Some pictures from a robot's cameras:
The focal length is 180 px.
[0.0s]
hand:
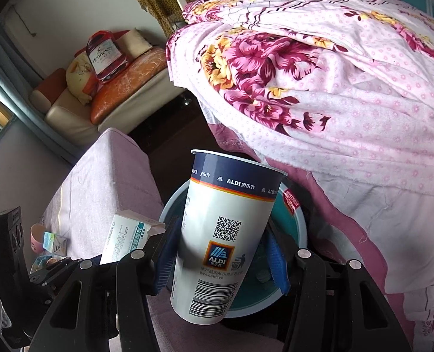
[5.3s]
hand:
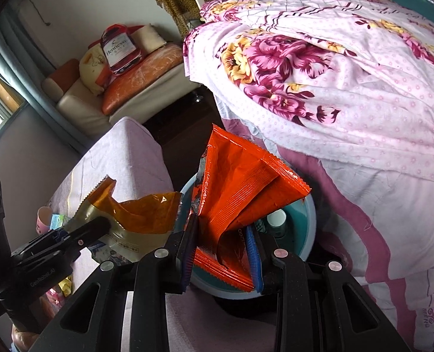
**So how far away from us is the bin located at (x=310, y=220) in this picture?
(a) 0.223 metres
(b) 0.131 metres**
a

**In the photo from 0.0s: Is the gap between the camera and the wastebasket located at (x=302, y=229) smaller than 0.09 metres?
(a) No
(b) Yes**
a

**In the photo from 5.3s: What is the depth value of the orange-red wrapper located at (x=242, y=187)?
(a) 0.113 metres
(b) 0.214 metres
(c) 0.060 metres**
a

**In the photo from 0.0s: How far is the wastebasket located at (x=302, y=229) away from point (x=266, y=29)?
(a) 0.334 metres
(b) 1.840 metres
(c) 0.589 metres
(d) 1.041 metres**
a

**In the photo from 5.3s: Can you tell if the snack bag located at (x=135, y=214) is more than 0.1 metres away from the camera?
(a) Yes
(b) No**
a

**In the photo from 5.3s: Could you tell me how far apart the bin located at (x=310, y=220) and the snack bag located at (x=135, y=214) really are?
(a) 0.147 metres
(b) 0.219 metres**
b

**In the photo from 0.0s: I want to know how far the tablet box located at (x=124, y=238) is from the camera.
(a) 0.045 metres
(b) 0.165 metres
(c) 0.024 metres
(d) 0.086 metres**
b

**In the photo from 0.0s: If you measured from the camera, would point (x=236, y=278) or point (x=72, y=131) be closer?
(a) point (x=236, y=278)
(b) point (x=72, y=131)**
a

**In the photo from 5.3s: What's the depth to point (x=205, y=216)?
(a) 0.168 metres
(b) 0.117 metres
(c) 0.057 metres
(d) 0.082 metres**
b

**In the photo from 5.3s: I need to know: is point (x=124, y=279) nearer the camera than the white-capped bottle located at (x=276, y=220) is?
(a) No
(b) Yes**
b

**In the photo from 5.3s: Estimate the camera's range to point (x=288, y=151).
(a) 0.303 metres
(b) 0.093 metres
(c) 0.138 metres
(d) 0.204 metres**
a

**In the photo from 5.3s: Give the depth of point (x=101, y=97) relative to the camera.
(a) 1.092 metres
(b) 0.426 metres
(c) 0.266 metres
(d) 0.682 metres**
a

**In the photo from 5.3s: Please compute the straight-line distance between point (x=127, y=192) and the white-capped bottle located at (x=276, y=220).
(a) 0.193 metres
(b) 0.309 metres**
b

